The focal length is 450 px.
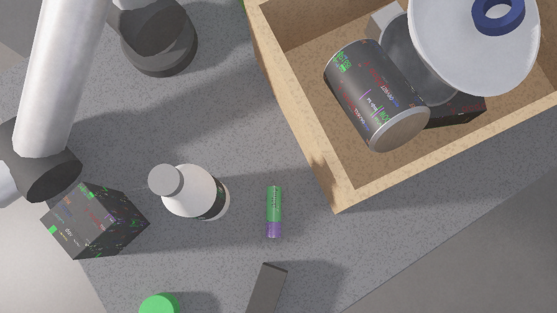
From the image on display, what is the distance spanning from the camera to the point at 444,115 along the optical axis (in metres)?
0.585

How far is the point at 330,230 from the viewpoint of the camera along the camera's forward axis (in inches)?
24.97

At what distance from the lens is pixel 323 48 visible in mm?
678

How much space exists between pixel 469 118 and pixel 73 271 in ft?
3.699

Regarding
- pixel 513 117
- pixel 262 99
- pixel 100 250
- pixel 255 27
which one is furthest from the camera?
pixel 262 99

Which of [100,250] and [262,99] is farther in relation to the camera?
[262,99]

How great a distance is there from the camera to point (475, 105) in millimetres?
586

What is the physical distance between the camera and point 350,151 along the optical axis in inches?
25.58

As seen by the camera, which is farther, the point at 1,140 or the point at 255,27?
the point at 1,140

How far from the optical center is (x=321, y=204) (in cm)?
64.1

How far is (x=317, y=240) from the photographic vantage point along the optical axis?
632 millimetres

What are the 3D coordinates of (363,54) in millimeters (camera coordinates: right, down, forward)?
(90, -109, 483)

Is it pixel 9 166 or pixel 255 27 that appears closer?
pixel 255 27

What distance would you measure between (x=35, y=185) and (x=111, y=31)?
0.264 metres

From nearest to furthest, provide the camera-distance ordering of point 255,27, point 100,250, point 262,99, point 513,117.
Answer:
point 513,117 → point 255,27 → point 100,250 → point 262,99

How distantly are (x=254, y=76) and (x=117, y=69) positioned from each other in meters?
0.209

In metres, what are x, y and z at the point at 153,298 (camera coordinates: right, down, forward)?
(-0.164, 0.187, 0.595)

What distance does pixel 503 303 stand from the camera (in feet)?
4.016

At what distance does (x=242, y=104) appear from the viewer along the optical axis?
2.198 feet

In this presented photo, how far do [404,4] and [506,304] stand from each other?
0.931 meters

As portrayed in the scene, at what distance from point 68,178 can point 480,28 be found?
576mm

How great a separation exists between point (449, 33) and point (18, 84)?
0.620 m

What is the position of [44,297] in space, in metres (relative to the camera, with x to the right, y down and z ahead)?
(-0.653, 0.393, 1.265)
